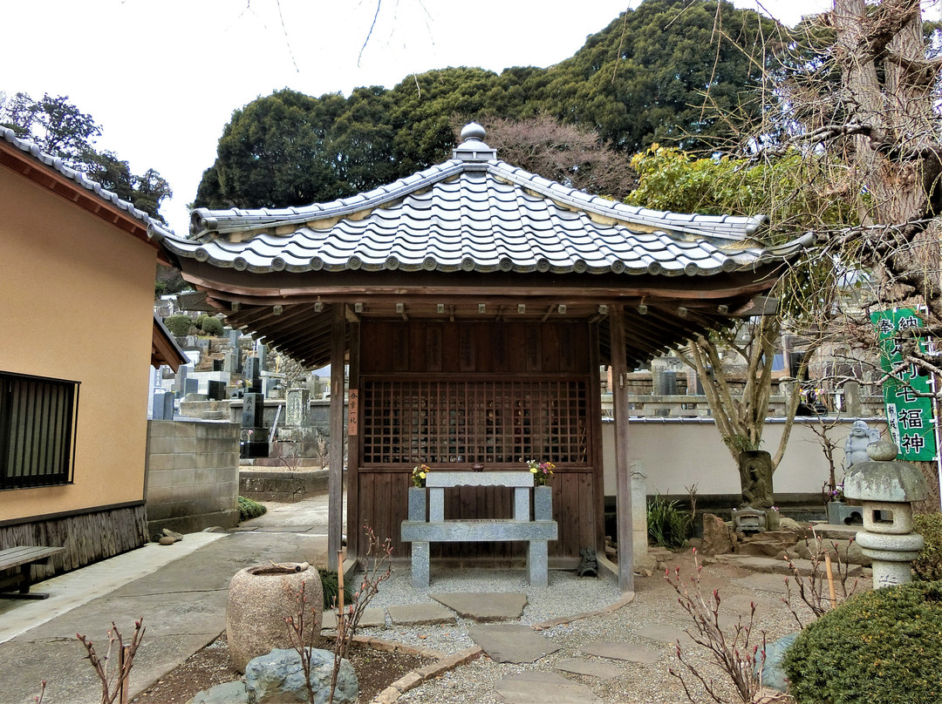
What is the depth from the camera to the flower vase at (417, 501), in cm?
680.1
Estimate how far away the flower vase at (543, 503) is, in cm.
687.5
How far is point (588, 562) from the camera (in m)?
7.227
